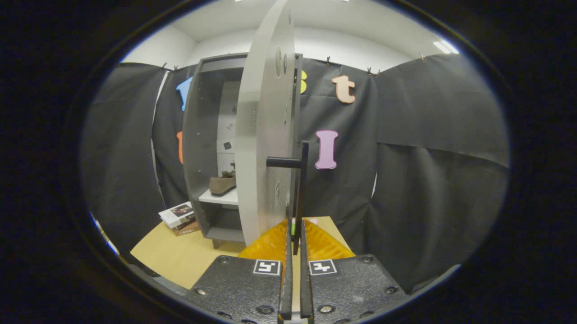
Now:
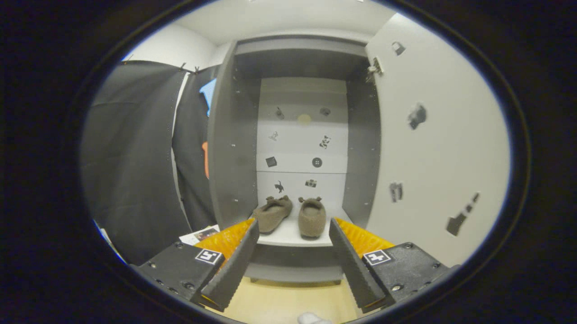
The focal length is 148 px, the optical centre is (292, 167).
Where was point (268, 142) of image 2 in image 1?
[225, 131]
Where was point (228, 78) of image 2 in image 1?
[197, 90]
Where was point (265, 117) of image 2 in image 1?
[224, 112]
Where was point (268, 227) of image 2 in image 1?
[220, 189]
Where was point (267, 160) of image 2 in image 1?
[225, 144]
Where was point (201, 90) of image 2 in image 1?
[177, 87]
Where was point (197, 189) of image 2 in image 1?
[172, 172]
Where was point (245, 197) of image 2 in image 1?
[207, 171]
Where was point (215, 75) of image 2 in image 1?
[190, 75]
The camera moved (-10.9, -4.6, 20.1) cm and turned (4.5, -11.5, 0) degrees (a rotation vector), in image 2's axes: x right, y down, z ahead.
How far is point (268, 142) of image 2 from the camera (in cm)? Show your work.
In image 1: (225, 131)
Lens distortion: too large to triangulate
Depth ≈ 57.4 cm
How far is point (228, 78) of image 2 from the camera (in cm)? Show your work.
In image 1: (197, 90)
Lens distortion: too large to triangulate
Depth ≈ 27.3 cm
